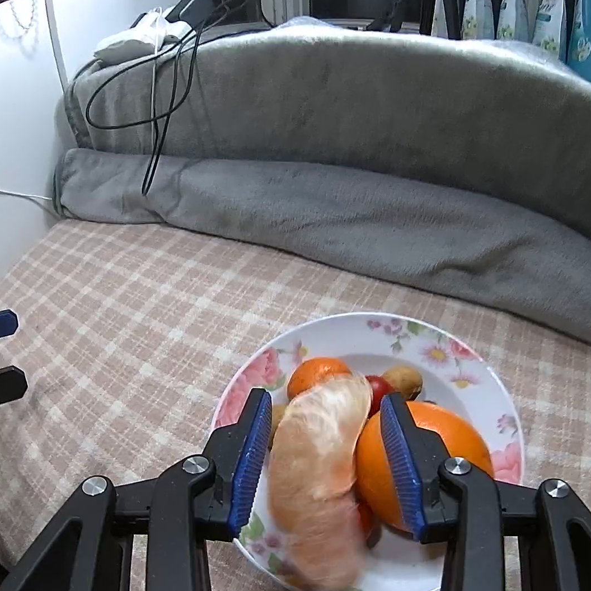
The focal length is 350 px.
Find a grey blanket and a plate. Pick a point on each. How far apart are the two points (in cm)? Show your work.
Grey blanket: at (468, 245), depth ≈ 26.0 cm
Plate: at (403, 571), depth ≈ 13.2 cm
Difference in the image plane ≈ 19.9 cm
Depth difference = 26.0 - 13.2 = 12.8 cm
Total distance = √(difference in the image plane² + depth difference²) = √(19.9² + 12.8²) = 23.7 cm
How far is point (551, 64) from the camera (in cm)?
19.7
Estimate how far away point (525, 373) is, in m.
0.23
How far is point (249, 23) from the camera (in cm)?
72.0
